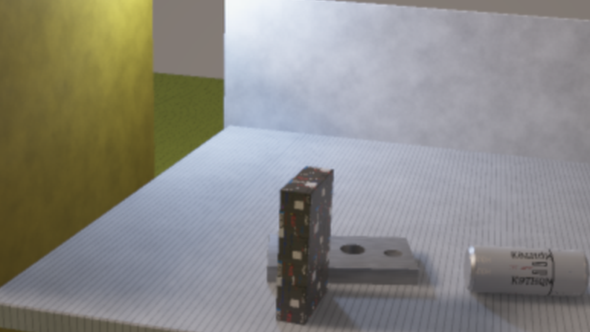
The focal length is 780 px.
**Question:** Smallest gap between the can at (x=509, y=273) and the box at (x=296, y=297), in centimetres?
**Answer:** 15.9 cm.

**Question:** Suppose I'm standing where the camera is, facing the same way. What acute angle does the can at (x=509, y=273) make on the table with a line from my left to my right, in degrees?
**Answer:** 3 deg.

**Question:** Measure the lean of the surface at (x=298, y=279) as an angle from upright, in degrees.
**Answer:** 0 deg.

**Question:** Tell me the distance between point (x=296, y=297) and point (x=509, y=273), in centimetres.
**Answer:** 24.6 cm.

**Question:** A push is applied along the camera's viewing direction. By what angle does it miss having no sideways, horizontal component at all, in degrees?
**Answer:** 73 deg.

